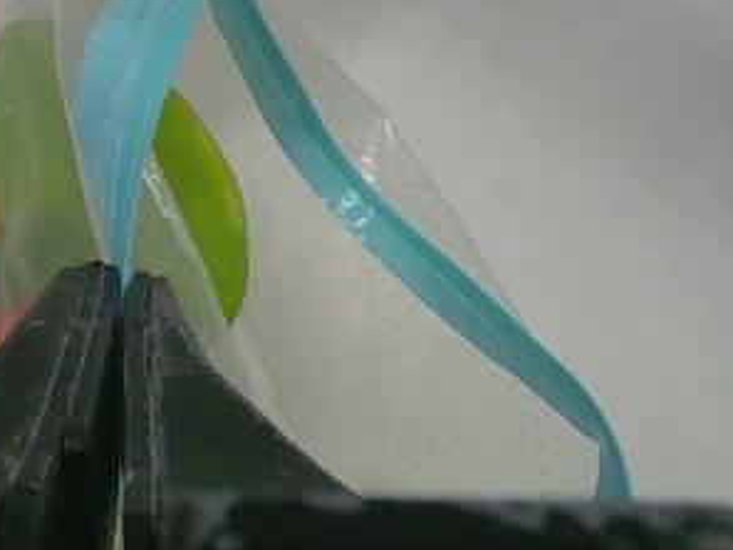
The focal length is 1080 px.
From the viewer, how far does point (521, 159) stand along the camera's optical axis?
0.487 meters

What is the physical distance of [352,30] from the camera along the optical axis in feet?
1.550

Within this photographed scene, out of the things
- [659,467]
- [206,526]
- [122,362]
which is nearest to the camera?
[206,526]

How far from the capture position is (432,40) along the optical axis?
1.613 feet

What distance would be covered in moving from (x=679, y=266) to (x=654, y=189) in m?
0.037

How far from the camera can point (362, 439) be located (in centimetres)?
39.9

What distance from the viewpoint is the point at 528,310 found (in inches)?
17.96

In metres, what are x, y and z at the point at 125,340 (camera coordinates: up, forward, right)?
(-0.007, 0.116, -0.027)

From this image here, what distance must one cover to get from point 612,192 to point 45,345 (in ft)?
1.379

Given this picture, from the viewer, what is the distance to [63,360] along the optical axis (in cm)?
10.6

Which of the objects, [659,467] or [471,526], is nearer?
[471,526]

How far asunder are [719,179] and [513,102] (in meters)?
0.108

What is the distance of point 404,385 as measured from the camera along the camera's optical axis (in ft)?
1.363

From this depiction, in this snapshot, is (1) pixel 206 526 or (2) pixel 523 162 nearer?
(1) pixel 206 526

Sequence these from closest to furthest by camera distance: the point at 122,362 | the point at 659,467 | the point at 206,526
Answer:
the point at 206,526 < the point at 122,362 < the point at 659,467

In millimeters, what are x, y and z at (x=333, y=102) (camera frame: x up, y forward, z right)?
(71, 446, -15)

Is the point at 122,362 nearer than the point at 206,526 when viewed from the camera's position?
No

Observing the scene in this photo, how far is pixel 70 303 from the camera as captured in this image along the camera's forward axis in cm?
12.5

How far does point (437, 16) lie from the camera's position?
49.8 centimetres

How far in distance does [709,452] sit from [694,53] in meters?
0.207

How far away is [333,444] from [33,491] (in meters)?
0.320

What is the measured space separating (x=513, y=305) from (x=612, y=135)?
121mm

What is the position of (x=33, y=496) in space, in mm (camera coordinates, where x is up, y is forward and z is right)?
(-16, 74, -23)
